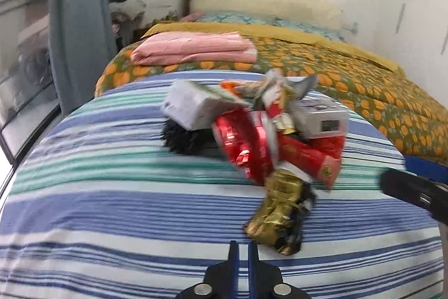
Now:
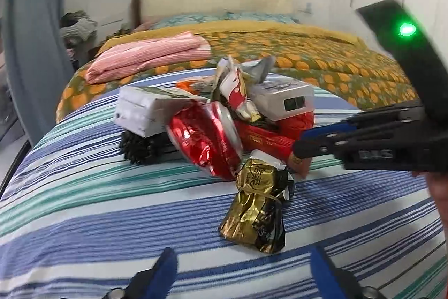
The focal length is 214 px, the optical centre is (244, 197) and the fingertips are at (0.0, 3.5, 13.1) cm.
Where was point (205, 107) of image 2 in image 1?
[251, 115]
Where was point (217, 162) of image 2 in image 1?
[253, 165]
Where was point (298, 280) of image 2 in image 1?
[305, 286]
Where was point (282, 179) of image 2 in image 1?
[307, 191]
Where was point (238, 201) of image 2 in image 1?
[265, 204]
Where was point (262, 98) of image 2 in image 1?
[300, 114]
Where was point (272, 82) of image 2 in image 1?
[312, 100]
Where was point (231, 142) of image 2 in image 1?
[269, 151]
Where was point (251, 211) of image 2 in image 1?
[274, 214]
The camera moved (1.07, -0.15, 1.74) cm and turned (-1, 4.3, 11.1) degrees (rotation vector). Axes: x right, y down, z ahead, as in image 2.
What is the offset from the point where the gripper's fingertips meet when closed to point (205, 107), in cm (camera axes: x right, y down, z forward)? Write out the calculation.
Same point in image 1: (251, 115)
Lens distortion: too large to triangulate
Depth by eye ≈ 18.2 cm
Right of the camera ≈ -3.6 cm
Down from the camera ≈ -8.2 cm
Offset = (right, down, depth) − fingertips = (-3.6, -8.2, 18.2) − (0.0, 3.5, 13.1) = (-3.6, -11.7, 5.1) cm
If I closed now, would that point be between the fingertips? no
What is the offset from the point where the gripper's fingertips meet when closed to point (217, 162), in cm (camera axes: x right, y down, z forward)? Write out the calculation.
Same point in image 1: (253, 165)
Lens distortion: small
With the camera's turn undone = (253, 165) rotated by (1, -4.3, -11.1) degrees = (230, 162)
Disparity in x = 230 − 217 = 13 px
Pixels from centre = 230 − 244 = -14 px
Depth = (focal length × move right − pixels from centre × move ahead) / disparity = (214 × 1.07 − (-14) × 1.74) / 13 = (228.98 − (-24.36)) / 13 = 253.34 / 13 = 19.5 cm
Right of the camera ≈ -2.6 cm
Down from the camera ≈ -3.3 cm
Offset = (right, down, depth) − fingertips = (-2.6, -3.3, 19.5) − (0.0, 3.5, 13.1) = (-2.6, -6.8, 6.4) cm
If I closed now, would that point be between the fingertips? no
